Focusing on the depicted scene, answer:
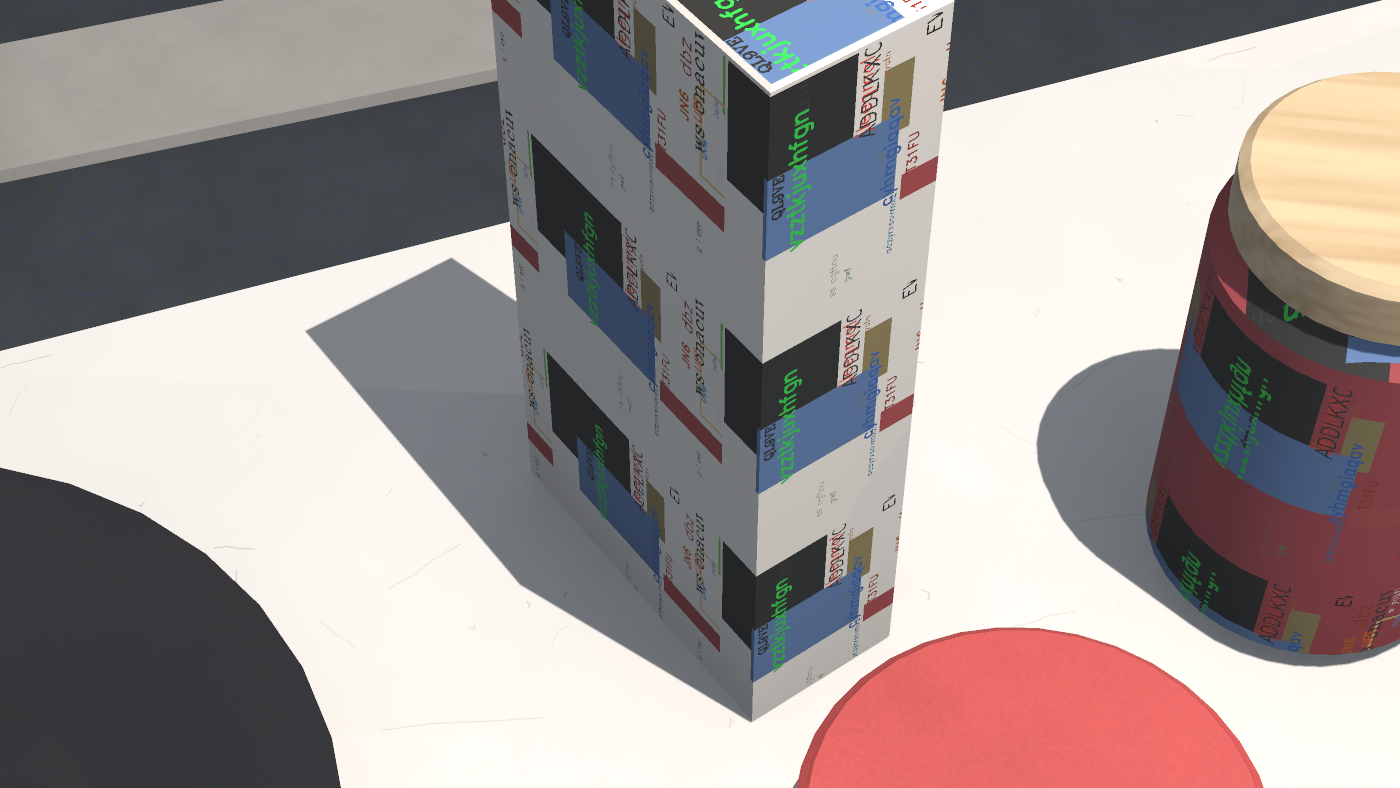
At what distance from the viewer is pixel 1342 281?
42.7 centimetres

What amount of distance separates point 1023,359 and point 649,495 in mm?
119

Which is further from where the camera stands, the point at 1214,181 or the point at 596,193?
the point at 1214,181

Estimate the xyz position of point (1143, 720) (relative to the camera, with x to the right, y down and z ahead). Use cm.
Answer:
(6.9, 5.1, 37.6)

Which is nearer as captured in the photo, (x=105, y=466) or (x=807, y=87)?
(x=807, y=87)

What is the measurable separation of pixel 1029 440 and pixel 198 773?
7.85 inches

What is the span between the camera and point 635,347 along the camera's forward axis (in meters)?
0.456

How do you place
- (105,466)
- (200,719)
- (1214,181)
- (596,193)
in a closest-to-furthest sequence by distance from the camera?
(596,193) → (200,719) → (105,466) → (1214,181)

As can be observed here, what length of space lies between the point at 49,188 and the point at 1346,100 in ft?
5.164

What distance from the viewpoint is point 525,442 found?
547mm

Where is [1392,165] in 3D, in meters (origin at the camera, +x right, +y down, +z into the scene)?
(0.128, -0.042, 0.445)

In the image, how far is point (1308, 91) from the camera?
0.458m

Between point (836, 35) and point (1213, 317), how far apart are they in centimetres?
12.3

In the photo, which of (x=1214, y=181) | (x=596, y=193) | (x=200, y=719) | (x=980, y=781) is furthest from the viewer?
(x=1214, y=181)

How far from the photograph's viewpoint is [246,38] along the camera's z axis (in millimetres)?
1990

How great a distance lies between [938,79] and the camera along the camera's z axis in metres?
0.391

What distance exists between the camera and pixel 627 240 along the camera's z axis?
1.431 ft

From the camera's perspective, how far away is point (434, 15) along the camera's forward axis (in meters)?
2.009

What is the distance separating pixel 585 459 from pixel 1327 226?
162 mm

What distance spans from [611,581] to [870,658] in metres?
0.059

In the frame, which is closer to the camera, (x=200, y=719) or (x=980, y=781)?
(x=980, y=781)

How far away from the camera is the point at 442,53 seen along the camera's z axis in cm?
197.8

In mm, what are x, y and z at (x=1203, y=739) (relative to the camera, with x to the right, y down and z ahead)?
(78, 54, 373)
